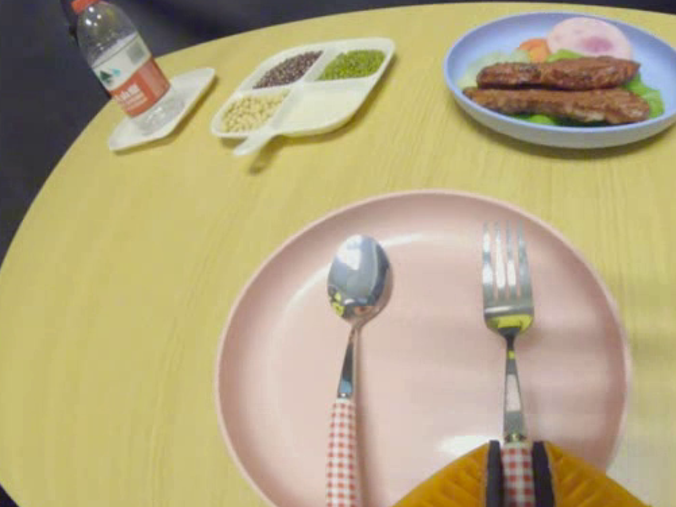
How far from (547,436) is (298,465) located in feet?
0.415

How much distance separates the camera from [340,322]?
244mm

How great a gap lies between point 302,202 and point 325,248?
7.6 cm

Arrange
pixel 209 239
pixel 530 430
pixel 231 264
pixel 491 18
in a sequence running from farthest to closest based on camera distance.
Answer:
pixel 491 18
pixel 209 239
pixel 231 264
pixel 530 430

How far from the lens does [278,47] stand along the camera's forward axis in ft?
1.681

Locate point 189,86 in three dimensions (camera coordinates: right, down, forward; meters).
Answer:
(-0.217, -0.230, 0.498)

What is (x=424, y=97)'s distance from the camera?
354 mm

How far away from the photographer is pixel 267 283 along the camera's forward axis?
0.251m

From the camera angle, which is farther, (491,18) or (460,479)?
(491,18)

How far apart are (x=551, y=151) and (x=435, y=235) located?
121 millimetres

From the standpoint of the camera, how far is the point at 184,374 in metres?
0.273

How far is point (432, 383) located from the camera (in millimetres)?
207

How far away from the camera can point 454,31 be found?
0.418 m

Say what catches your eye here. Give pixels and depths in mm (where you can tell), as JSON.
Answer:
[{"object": "spoon", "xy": [358, 274], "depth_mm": 244}, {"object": "water bottle", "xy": [119, 64]}, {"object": "fork", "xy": [506, 306], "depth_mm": 199}, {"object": "pink plate", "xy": [574, 360], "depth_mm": 181}]

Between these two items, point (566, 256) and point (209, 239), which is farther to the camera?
point (209, 239)

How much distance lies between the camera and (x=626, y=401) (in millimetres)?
147

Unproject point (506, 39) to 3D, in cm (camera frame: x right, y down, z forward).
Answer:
(14.1, -24.2, 35.4)

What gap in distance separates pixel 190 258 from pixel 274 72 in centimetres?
24.6
